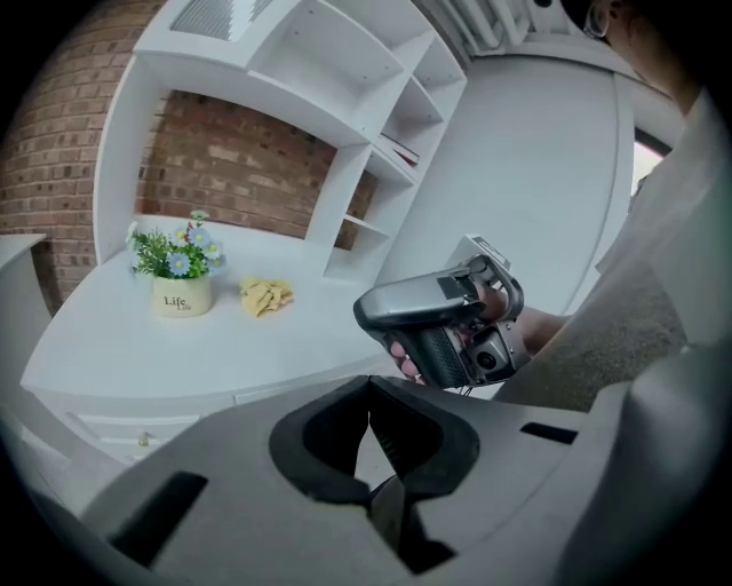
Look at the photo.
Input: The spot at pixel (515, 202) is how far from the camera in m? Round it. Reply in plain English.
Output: Looking through the camera, the spot at pixel (515, 202) is about 0.57 m away.
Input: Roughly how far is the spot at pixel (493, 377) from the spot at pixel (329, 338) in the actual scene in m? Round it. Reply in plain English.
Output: The distance from the spot at pixel (493, 377) to the spot at pixel (329, 338) is 0.34 m.
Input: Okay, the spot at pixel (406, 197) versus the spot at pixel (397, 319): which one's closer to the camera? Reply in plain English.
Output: Looking at the spot at pixel (406, 197) and the spot at pixel (397, 319), the camera sits closer to the spot at pixel (397, 319).
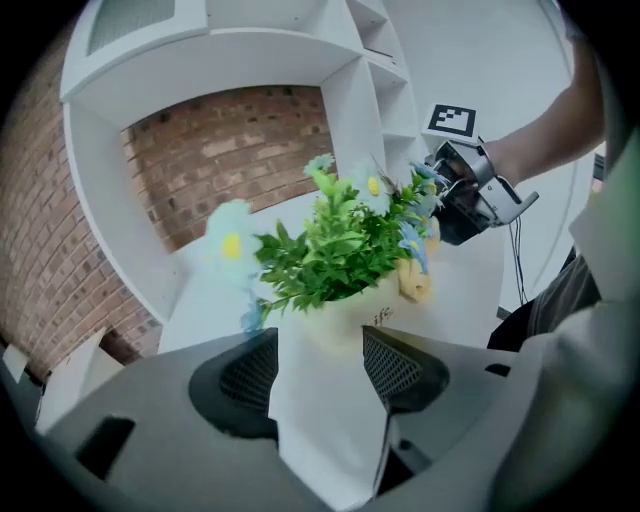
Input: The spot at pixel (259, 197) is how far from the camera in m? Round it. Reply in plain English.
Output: Looking through the camera, the spot at pixel (259, 197) is about 0.54 m away.
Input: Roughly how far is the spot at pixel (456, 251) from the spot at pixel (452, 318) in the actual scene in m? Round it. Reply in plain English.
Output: The distance from the spot at pixel (456, 251) to the spot at pixel (452, 318) is 0.16 m.
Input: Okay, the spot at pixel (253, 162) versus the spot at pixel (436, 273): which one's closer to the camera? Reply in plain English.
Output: Looking at the spot at pixel (253, 162) and the spot at pixel (436, 273), the camera sits closer to the spot at pixel (436, 273).
